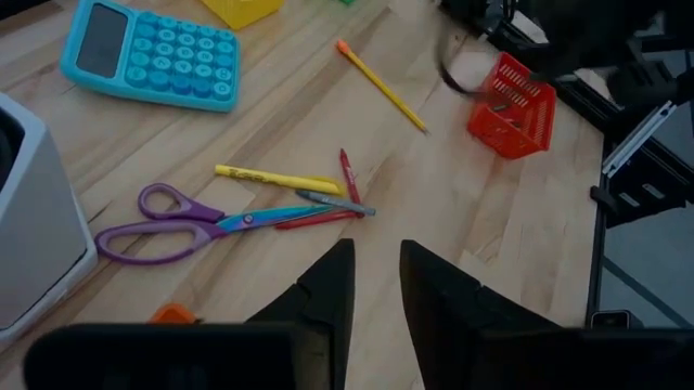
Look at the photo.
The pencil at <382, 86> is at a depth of 49.0 centimetres.
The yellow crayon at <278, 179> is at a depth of 36.5 centimetres.
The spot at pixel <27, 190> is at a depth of 17.4 centimetres.
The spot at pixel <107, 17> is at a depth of 35.0 centimetres.
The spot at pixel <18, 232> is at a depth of 17.7 centimetres.
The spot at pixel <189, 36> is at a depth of 37.3 centimetres.
